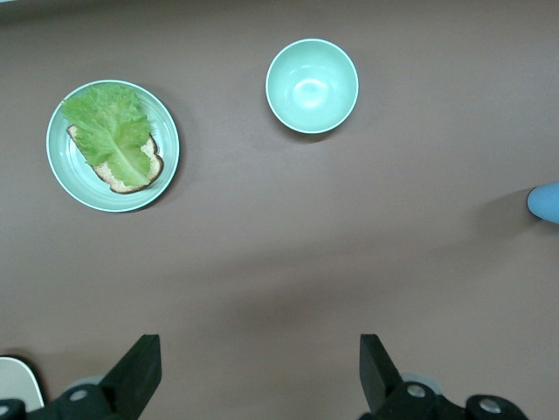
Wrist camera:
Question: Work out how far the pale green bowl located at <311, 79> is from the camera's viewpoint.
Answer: Looks like 20.7 inches.

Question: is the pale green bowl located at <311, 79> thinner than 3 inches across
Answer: No

